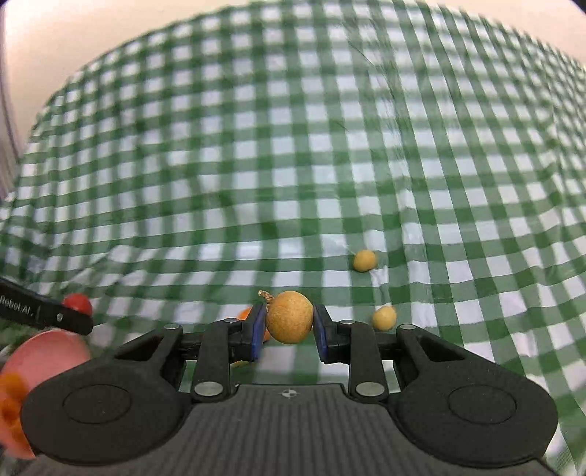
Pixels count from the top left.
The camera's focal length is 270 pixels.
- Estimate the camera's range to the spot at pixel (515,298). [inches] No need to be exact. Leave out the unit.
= 9
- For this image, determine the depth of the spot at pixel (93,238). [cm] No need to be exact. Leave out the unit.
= 44
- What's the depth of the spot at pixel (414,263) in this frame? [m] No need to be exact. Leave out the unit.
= 0.32
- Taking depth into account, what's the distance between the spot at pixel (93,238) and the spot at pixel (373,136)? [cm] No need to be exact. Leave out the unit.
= 55
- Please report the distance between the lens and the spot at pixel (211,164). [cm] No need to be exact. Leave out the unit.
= 43
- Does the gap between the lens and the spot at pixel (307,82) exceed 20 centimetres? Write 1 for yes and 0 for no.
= 1
